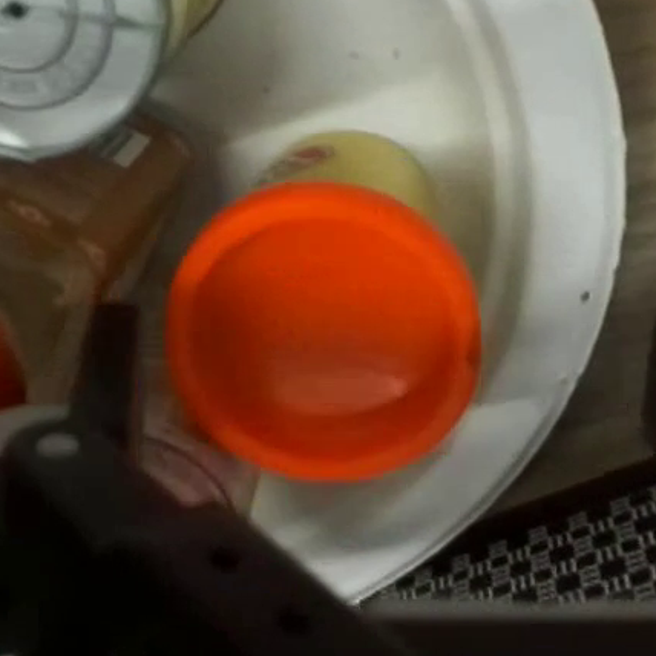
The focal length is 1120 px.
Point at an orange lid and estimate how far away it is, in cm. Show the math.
Location: (319, 304)
Opposite edges: (167, 331), (478, 331)
Size in the image = 478 − 167 = 311 px
Physical size ≈ 4.7 cm
Depth = focal length × physical size / size in the image = 1120 × 4.7 / 311 = 16.9 cm
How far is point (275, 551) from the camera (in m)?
0.095
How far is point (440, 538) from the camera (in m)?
0.231
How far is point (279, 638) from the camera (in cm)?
8.4
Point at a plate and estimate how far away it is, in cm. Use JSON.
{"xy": [408, 28], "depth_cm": 20.8}
